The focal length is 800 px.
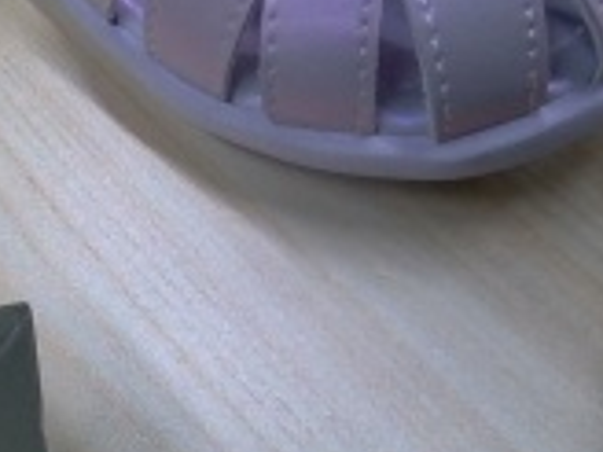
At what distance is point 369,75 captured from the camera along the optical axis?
0.104 meters

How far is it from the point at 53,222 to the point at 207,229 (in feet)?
0.077

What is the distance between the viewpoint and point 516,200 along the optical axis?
12.2 cm

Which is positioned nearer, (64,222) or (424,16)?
(424,16)

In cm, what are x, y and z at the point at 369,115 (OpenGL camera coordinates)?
(0.9, 1.4, -10.8)

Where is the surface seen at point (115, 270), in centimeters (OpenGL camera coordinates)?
(-2.7, -0.7, -11.5)

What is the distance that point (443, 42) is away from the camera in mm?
101

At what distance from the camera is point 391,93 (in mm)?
109

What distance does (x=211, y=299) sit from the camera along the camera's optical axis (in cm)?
11.3

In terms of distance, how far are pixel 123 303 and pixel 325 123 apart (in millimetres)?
38

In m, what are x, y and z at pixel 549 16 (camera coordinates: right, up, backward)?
(0.032, 0.027, -0.105)

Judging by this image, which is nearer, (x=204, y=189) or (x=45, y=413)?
(x=45, y=413)

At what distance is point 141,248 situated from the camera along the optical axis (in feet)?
0.386

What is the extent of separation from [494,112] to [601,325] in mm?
33

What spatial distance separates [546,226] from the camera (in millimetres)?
119

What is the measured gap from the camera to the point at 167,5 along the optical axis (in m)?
0.111

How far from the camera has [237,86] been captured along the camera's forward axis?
0.114m

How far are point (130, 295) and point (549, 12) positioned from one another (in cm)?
6.8
